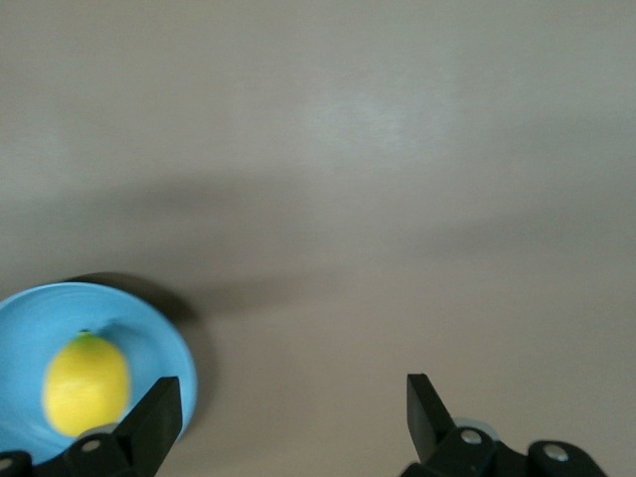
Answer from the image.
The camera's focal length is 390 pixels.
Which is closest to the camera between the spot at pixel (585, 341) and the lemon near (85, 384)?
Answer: lemon near (85, 384)
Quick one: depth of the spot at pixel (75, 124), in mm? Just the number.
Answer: 330
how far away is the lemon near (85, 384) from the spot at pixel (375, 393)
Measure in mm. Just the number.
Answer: 274
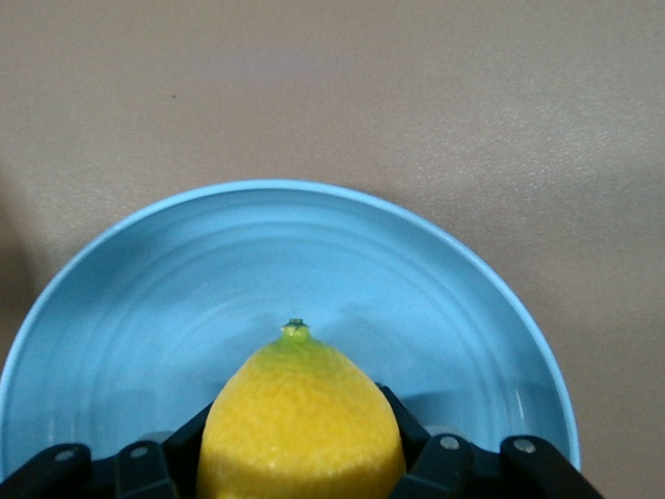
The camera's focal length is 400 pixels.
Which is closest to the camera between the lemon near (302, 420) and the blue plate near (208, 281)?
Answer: lemon
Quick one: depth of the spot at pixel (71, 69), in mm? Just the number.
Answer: 156
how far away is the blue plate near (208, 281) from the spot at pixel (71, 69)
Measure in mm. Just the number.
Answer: 100
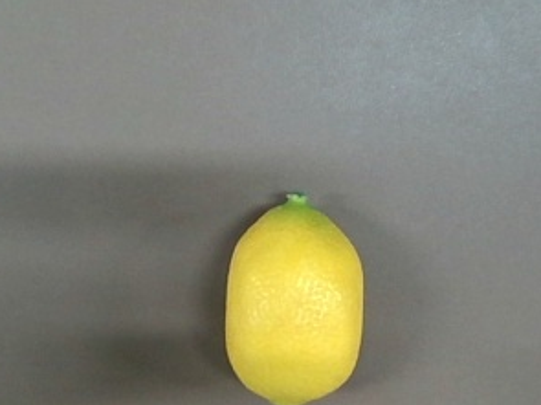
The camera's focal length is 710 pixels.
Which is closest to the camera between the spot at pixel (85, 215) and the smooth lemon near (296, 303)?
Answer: smooth lemon near (296, 303)
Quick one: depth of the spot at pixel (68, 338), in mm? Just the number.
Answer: 350
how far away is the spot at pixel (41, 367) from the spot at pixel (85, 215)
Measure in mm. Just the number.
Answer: 82
